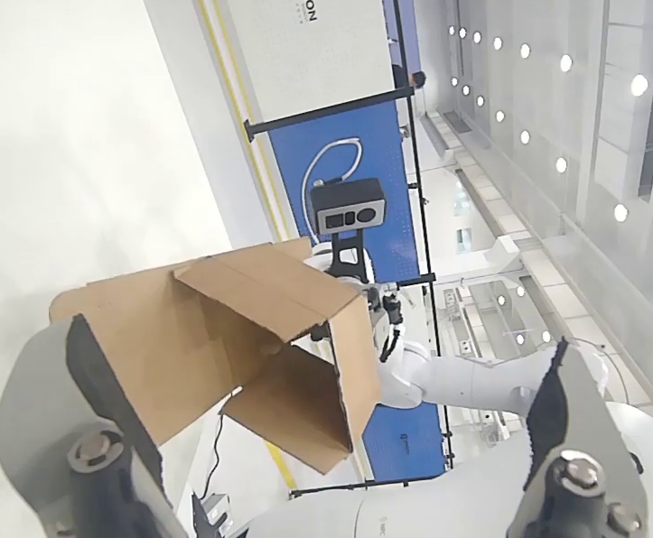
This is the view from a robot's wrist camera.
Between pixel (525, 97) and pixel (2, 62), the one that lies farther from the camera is pixel (525, 97).
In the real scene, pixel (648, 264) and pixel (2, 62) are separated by 20.8 feet, point to point.
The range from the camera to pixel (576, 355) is 0.3 feet.
